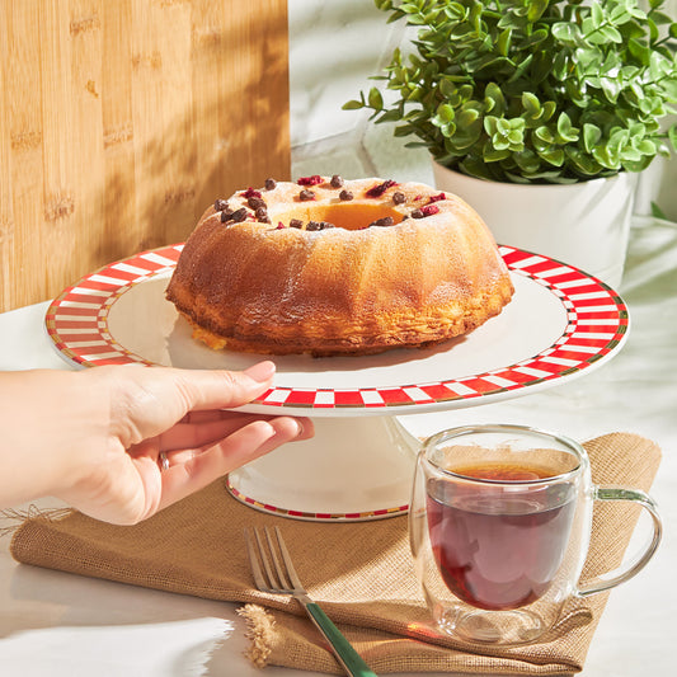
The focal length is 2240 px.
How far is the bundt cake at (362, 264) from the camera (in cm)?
128.5
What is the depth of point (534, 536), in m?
1.184
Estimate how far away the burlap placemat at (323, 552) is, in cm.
125.5
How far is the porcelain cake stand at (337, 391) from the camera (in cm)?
132.0
